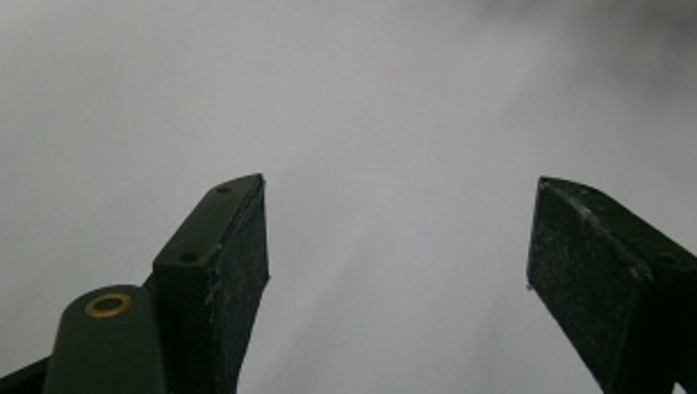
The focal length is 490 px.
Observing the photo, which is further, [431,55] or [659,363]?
[431,55]

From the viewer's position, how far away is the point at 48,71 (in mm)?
197

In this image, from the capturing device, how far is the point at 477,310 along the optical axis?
18.6 centimetres

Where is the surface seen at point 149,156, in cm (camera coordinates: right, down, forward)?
(-7.6, -1.6, 18.9)

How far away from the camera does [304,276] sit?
17.9cm

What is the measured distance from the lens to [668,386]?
0.075 meters

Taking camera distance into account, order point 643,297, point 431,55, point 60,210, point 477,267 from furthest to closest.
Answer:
point 431,55, point 477,267, point 60,210, point 643,297

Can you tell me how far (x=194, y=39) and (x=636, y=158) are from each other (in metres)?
0.213

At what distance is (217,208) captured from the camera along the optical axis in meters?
0.089

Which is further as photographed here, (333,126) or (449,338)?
(333,126)

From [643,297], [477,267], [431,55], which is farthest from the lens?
[431,55]

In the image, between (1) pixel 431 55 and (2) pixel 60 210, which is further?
(1) pixel 431 55

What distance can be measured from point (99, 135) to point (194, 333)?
144 millimetres

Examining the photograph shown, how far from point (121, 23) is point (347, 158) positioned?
0.377 feet

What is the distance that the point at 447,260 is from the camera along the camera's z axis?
0.632ft

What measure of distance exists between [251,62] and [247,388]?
0.135 meters

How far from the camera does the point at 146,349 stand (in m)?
0.061

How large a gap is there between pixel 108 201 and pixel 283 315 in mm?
76

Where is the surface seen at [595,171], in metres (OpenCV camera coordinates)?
(0.114, -0.012, 0.227)

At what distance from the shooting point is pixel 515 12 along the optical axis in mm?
266

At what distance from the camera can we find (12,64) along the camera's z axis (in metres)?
0.195

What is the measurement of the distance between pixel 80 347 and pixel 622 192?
0.229 m

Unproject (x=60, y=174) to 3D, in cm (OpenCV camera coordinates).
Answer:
(-10.5, -0.8, 17.9)
